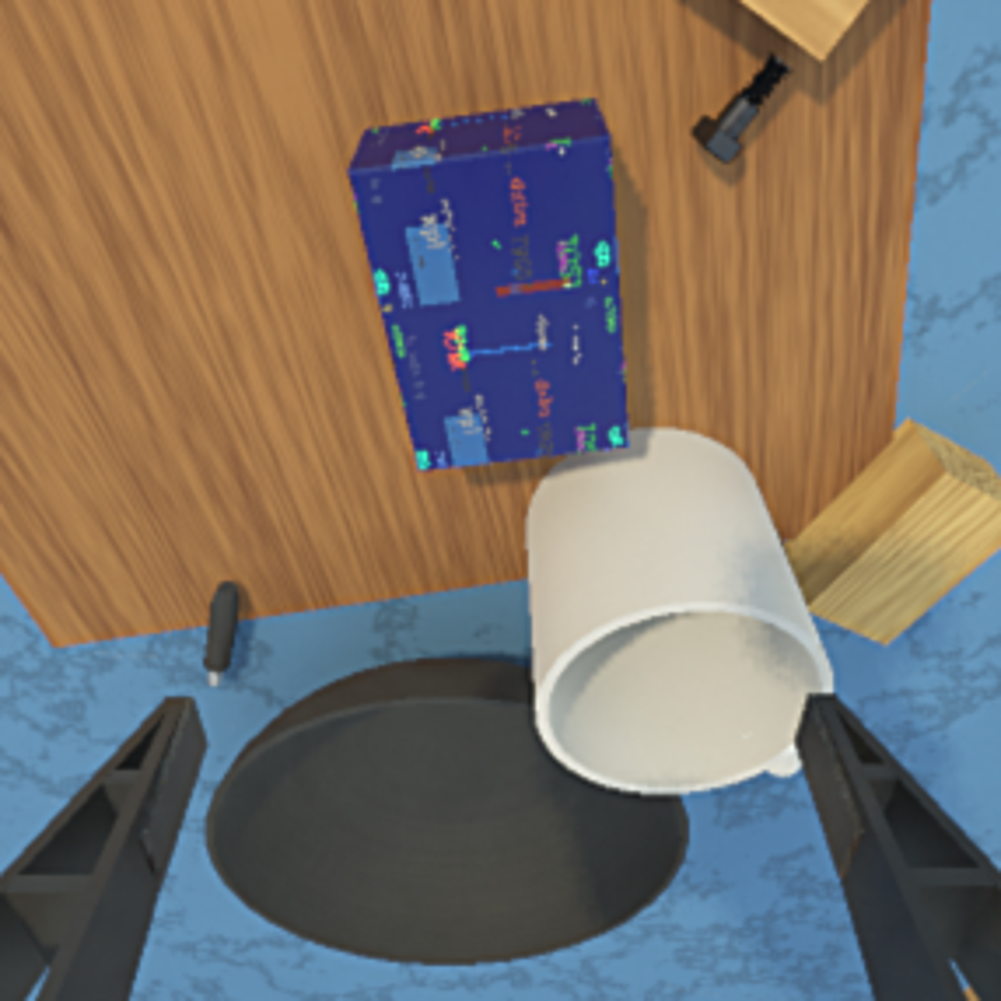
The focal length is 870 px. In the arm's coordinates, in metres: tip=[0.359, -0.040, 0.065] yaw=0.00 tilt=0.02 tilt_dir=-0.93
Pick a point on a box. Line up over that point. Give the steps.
Box: at (498, 281)
Spot straight below the gripper: (496, 353)
Offset right in the image ~ 0.001 m
Offset up in the image ~ 0.019 m
Image right, in the arm's axes = (cos(yaw), sin(yaw)) = (cos(0.00), sin(0.00)) = (1.000, 0.000)
Image up, in the arm's axes = (-sin(yaw), cos(yaw)) = (0.000, 1.000)
Move = offset right * image right + offset up * image up = 0.001 * (1.000, 0.000) + 0.019 * (0.000, 1.000) = (0.001, 0.019) m
New position = tip + move = (0.359, -0.040) + (0.001, 0.019) = (0.360, -0.021) m
Length of the move = sqrt(0.001**2 + 0.019**2) = 0.019 m
Already lined up (within 0.02 m)? 0.019 < 0.02, so yes
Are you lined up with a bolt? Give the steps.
Bolt: at (736, 113)
Spot straight below the gripper: (496, 353)
Offset right in the image ~ 0.059 m
Offset up in the image ~ 0.052 m
Image right, in the arm's axes = (cos(yaw), sin(yaw)) = (cos(0.00), sin(0.00)) = (1.000, 0.000)
Image up, in the arm's axes = (-sin(yaw), cos(yaw)) = (0.000, 1.000)
Move = offset right * image right + offset up * image up = 0.059 * (1.000, 0.000) + 0.052 * (0.000, 1.000) = (0.059, 0.052) m
New position = tip + move = (0.359, -0.040) + (0.059, 0.052) = (0.418, 0.012) m
Length of the move = sqrt(0.059**2 + 0.052**2) = 0.079 m
Lined up (within 0.02 m)? 0.079 >= 0.02, so no
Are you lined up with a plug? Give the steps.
Plug: at (222, 631)
Spot straight below the gripper: (496, 353)
Offset right in the image ~ -0.099 m
Offset up in the image ~ -0.127 m
Image right, in the arm's axes = (cos(yaw), sin(yaw)) = (cos(0.00), sin(0.00)) = (1.000, 0.000)
Image up, in the arm's axes = (-sin(yaw), cos(yaw)) = (0.000, 1.000)
Move = offset right * image right + offset up * image up = -0.099 * (1.000, 0.000) + (-0.127) * (0.000, 1.000) = (-0.099, -0.127) m
New position = tip + move = (0.359, -0.040) + (-0.099, -0.127) = (0.260, -0.167) m
Length of the move = sqrt((-0.099)**2 + (-0.127)**2) = 0.161 m
Lined up (within 0.02 m)? 0.161 >= 0.02, so no
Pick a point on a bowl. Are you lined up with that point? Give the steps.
Bowl: at (435, 824)
Spot straight below the gripper: (496, 353)
Offset right in the image ~ -0.029 m
Offset up in the image ~ -0.256 m
Image right, in the arm's axes = (cos(yaw), sin(yaw)) = (cos(0.00), sin(0.00)) = (1.000, 0.000)
Image up, in the arm's axes = (-sin(yaw), cos(yaw)) = (0.000, 1.000)
Move = offset right * image right + offset up * image up = -0.029 * (1.000, 0.000) + (-0.256) * (0.000, 1.000) = (-0.029, -0.256) m
New position = tip + move = (0.359, -0.040) + (-0.029, -0.256) = (0.330, -0.296) m
Length of the move = sqrt((-0.029)**2 + (-0.256)**2) = 0.258 m
Lined up (within 0.02 m)? 0.258 >= 0.02, so no
